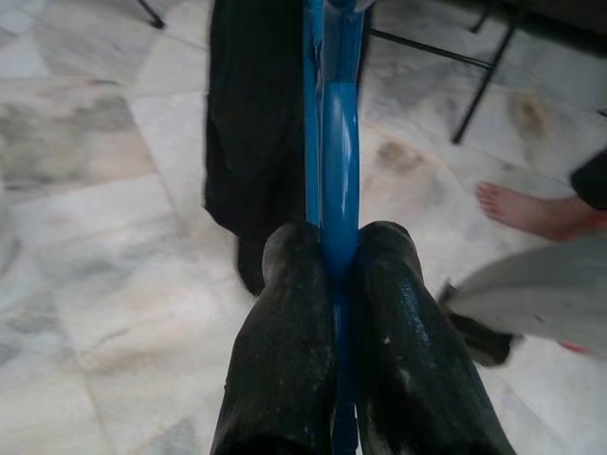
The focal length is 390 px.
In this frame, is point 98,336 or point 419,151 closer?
point 98,336

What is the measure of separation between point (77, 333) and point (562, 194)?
1.103 metres

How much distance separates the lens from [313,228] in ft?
0.299

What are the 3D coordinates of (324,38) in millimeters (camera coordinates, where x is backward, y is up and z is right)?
(-80, 39, 4)

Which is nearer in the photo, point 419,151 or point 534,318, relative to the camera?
point 534,318

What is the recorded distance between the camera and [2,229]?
768mm

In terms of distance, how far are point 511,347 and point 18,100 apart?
1087 millimetres

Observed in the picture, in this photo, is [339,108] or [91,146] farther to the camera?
[91,146]

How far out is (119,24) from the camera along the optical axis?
3.207 ft

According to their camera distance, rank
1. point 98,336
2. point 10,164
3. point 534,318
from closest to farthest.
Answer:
1. point 534,318
2. point 98,336
3. point 10,164

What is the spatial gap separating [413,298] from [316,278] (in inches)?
0.71

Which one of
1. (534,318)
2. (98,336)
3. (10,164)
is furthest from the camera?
(10,164)

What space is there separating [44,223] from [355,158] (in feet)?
2.910

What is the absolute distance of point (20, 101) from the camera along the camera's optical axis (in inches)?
34.71

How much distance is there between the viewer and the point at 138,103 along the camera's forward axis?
2.948 ft

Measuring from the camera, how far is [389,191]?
88.0 centimetres

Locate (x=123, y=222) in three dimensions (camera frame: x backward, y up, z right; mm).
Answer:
(-789, 7, -375)

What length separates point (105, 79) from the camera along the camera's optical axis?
0.915 metres

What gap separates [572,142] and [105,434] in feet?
4.009

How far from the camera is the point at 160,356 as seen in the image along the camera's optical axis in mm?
693

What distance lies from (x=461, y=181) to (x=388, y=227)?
895mm

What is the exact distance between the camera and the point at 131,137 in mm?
867

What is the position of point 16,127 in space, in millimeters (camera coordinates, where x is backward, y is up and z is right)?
(-862, 222, -652)
